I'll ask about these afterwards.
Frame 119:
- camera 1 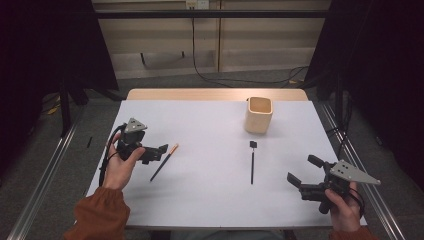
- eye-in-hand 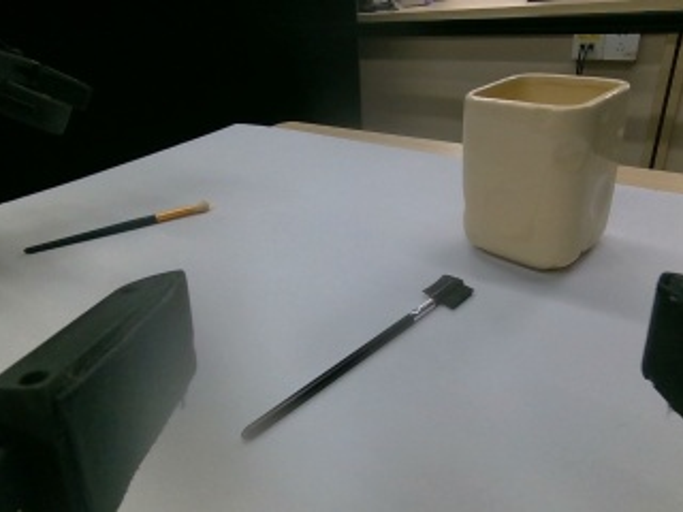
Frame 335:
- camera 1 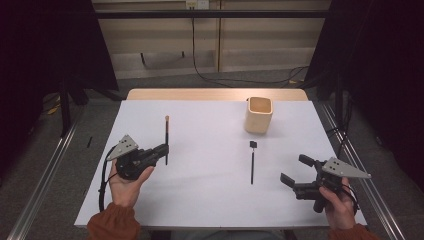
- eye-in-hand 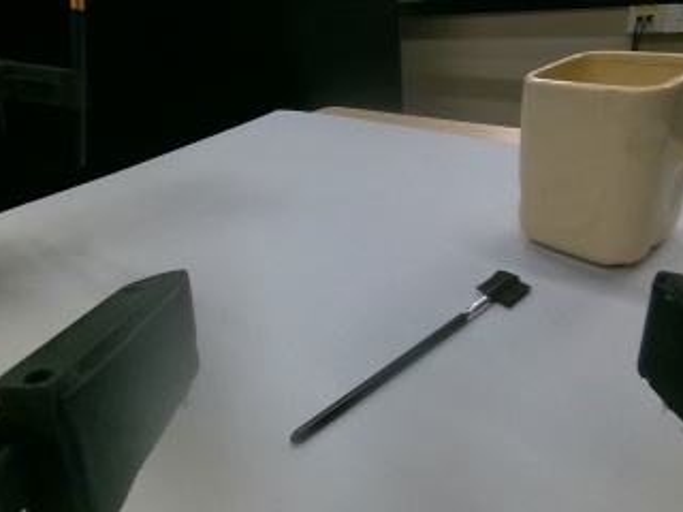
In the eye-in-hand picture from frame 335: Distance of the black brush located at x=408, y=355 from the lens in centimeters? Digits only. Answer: 24.0
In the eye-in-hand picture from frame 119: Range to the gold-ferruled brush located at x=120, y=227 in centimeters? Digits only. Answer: 44.1
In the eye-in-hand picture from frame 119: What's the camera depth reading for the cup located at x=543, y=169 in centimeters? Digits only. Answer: 26.1
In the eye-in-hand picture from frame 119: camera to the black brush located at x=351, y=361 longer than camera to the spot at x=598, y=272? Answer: no
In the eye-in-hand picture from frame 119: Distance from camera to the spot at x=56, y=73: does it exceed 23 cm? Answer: yes
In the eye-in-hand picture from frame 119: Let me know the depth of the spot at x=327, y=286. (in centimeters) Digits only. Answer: 32.0
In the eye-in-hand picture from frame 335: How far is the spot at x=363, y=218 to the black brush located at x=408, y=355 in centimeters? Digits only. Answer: 16.6
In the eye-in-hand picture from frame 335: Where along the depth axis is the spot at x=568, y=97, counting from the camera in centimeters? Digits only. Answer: 23.8
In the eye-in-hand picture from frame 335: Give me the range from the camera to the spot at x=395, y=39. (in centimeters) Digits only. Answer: 139.8
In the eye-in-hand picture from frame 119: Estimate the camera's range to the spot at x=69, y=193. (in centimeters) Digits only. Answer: 55.2
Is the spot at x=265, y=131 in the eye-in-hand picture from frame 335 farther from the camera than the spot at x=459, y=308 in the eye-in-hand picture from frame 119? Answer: yes
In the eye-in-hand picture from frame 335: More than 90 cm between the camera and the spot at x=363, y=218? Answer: no
